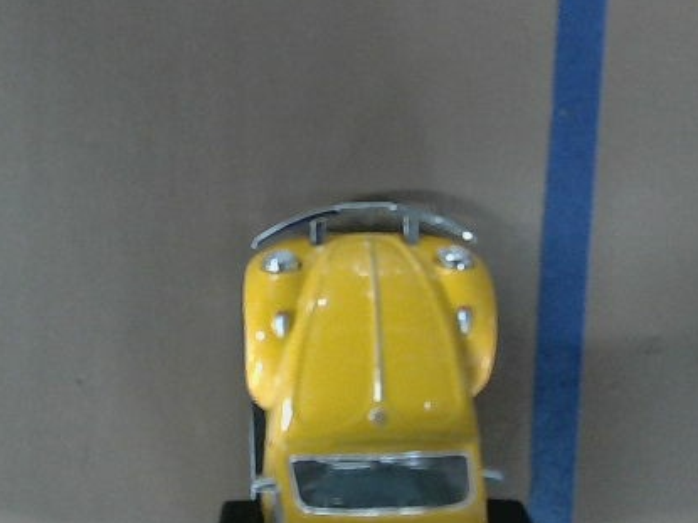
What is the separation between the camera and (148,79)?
156 mm

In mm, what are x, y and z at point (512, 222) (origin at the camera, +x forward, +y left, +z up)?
(167, -35, 8)

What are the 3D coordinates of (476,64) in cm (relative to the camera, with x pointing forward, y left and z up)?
(16.2, -2.6, 4.1)

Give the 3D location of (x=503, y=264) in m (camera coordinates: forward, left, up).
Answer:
(0.168, -0.033, -0.001)

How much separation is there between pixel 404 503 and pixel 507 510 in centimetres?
3.4

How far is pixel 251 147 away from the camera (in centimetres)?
15.9

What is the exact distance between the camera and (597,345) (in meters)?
0.172

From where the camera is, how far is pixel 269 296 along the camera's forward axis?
141mm

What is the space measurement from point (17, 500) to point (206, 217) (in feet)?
0.240

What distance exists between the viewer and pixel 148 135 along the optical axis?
0.516 ft

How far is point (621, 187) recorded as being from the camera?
0.552 feet

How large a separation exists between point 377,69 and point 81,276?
0.075m

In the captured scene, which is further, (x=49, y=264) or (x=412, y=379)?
(x=49, y=264)

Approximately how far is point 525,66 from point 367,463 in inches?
3.45

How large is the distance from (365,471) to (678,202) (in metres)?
0.092

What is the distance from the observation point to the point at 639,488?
0.178 metres

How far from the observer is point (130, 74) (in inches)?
6.11

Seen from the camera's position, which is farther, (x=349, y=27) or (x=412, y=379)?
(x=349, y=27)

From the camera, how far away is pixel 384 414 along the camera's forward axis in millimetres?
134

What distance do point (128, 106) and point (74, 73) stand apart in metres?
0.012

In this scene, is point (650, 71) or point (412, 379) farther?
point (650, 71)
